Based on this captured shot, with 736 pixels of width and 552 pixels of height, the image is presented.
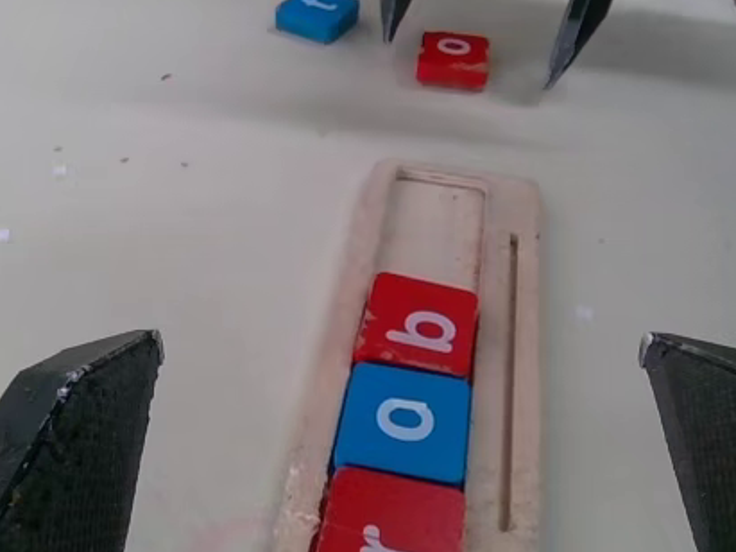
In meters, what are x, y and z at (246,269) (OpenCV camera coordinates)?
(-0.038, -0.002, 0.221)

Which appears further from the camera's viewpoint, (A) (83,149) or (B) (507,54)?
(B) (507,54)

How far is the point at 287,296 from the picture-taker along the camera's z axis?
21.5 centimetres

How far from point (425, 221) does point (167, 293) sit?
87 millimetres

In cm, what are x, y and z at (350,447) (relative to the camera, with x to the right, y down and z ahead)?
(-0.5, 4.1, 16.9)

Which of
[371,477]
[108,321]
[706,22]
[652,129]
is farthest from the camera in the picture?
[706,22]

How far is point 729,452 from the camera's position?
0.083 metres

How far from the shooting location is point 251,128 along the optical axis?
0.891 ft

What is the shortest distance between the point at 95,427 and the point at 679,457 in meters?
0.074

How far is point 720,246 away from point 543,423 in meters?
0.106

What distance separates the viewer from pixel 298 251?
8.99 inches

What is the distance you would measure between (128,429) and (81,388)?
15 millimetres

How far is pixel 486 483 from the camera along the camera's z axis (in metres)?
0.169

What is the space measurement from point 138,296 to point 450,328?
91 millimetres

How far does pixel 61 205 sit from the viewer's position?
0.751 ft

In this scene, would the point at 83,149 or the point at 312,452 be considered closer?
the point at 312,452

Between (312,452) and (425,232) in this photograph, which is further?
(425,232)

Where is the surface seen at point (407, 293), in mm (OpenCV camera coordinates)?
(11, 5, 205)

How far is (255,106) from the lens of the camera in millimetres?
282

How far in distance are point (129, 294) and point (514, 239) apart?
122 mm

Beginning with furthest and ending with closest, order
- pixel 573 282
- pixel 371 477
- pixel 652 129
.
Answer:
pixel 652 129, pixel 573 282, pixel 371 477

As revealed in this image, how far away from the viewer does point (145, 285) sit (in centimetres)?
21.0

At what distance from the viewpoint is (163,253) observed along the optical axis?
8.68 inches
